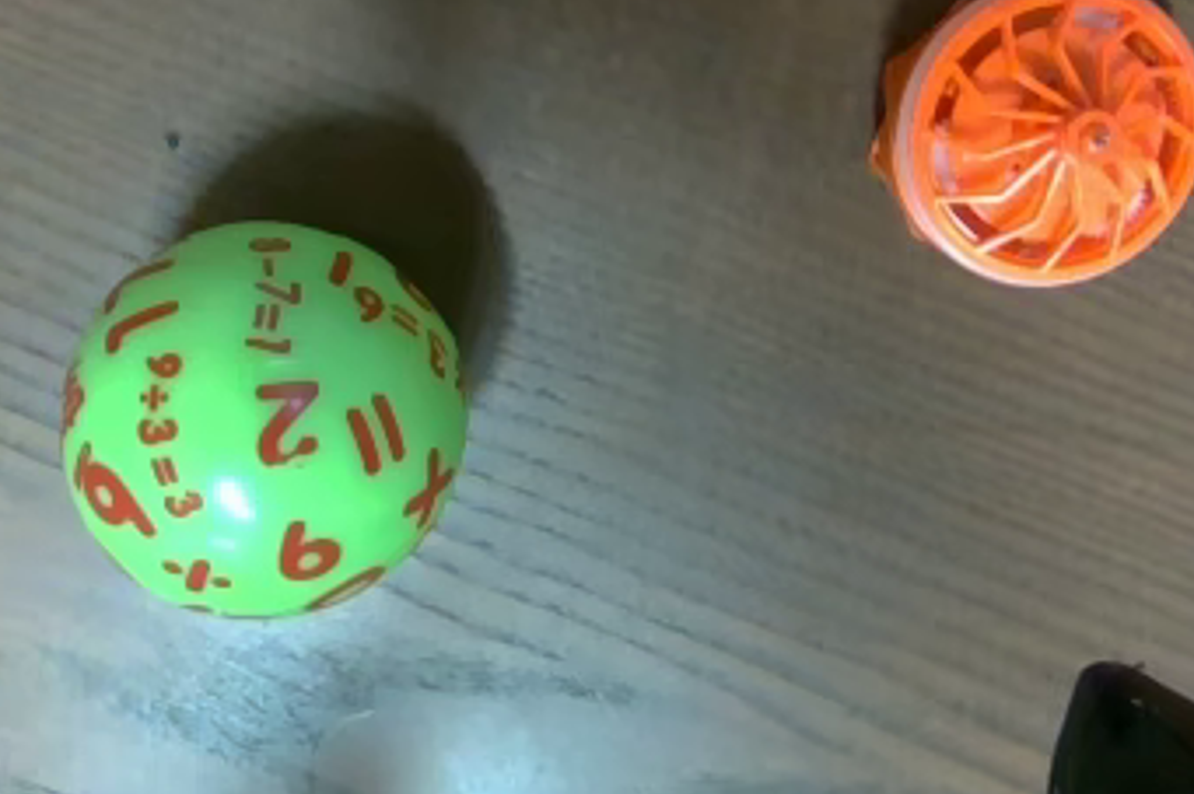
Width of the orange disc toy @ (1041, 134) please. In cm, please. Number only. 5.2
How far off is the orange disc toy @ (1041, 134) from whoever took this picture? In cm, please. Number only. 18.6
